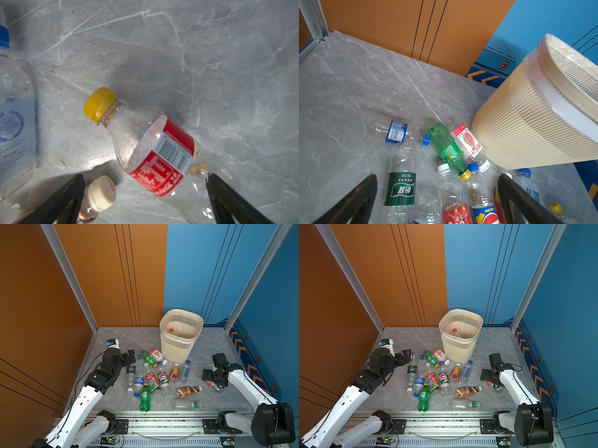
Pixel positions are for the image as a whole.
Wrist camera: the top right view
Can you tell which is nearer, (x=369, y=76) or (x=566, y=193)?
(x=369, y=76)

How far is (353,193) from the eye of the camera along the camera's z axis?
6.7 cm

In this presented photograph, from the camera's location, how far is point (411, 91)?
1.473 ft

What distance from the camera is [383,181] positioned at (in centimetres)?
29.1

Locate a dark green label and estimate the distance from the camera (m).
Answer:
(400, 186), 0.250 m

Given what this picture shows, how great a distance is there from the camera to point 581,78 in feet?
1.275

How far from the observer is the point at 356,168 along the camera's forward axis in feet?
0.912

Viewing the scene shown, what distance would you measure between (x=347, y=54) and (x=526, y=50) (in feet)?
2.274

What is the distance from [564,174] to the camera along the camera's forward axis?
1.877 ft

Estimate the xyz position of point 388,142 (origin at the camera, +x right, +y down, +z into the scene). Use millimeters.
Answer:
(-152, 70, 304)

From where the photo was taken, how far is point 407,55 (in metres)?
0.541

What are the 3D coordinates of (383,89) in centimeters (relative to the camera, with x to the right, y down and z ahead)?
(-22.1, -7.1, 40.4)

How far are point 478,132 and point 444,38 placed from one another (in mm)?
361

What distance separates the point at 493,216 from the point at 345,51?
0.641 metres

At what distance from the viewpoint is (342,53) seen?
1.325 ft

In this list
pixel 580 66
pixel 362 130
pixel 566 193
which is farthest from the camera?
pixel 566 193

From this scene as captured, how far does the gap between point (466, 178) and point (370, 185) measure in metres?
0.304

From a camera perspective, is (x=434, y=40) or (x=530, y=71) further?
(x=434, y=40)

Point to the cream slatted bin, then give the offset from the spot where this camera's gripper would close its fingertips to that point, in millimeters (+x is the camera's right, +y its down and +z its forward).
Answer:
[515, 126], offset (165, -18, 216)
